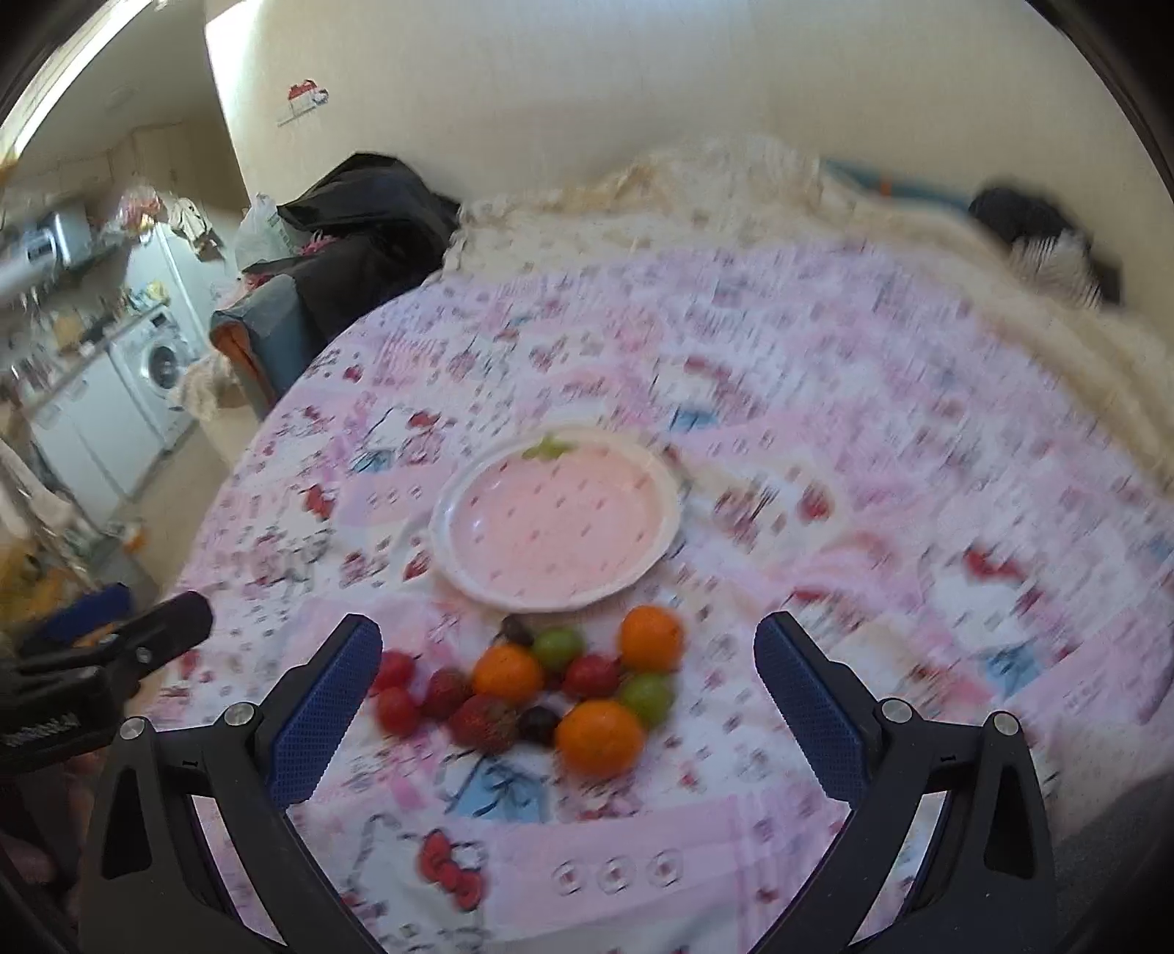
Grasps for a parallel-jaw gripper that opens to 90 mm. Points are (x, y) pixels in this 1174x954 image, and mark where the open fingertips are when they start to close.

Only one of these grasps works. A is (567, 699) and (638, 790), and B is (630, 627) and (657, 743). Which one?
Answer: A

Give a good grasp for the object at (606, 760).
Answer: [[542, 762], [661, 726]]

